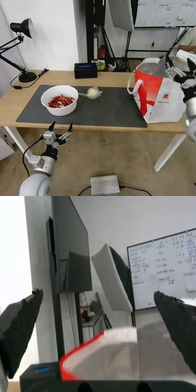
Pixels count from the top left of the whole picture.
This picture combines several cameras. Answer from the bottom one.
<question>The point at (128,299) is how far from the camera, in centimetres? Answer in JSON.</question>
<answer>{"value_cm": 165.9}</answer>
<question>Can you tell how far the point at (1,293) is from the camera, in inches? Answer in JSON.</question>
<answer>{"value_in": 33.5}</answer>
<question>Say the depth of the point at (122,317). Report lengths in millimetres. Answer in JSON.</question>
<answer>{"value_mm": 2814}</answer>
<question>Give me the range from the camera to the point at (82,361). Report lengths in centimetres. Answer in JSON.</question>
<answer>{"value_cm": 31.3}</answer>
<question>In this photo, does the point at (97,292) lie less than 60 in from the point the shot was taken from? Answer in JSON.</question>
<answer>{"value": false}</answer>
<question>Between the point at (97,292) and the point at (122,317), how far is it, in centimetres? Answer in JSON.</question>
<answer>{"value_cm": 66.2}</answer>
